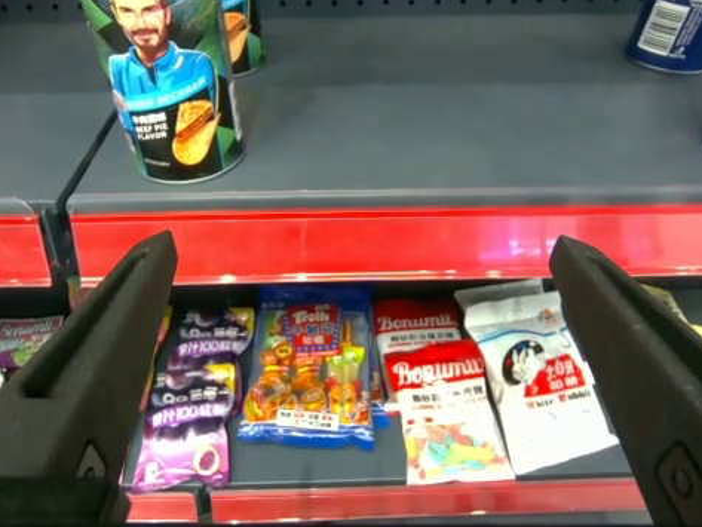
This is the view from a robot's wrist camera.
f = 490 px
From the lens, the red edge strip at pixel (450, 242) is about 10.5in away.
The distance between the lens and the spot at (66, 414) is 2.9in.
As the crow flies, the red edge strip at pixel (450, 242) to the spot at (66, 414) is 8.7in.
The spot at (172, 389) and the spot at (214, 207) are 17.4in apart.
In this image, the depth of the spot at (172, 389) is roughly 24.6in.
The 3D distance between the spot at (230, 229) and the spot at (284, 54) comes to 8.7in.
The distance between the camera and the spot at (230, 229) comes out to 10.2in.
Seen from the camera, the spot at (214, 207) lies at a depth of 10.3in.
